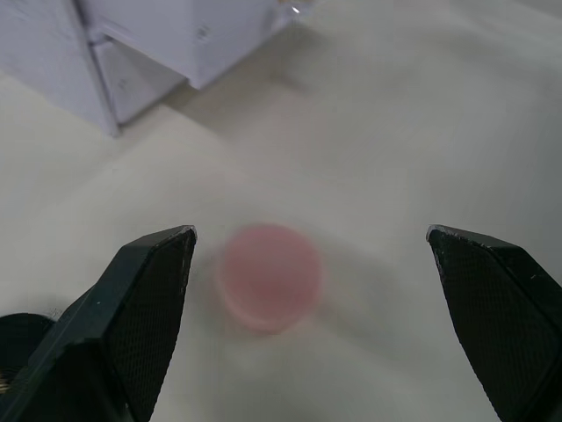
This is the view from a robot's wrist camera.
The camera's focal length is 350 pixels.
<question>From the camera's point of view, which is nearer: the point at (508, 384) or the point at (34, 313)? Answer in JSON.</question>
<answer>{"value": "point at (508, 384)"}</answer>
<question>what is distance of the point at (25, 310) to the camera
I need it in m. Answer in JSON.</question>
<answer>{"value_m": 0.161}</answer>
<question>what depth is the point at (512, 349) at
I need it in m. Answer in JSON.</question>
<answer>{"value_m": 0.066}</answer>
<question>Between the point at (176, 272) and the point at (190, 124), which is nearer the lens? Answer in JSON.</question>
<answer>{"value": "point at (176, 272)"}</answer>
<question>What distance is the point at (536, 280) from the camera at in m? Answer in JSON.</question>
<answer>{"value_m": 0.066}</answer>
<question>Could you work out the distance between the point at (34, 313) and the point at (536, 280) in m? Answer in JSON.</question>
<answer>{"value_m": 0.194}</answer>
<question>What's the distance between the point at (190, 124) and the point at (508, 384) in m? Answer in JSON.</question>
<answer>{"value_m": 0.236}</answer>
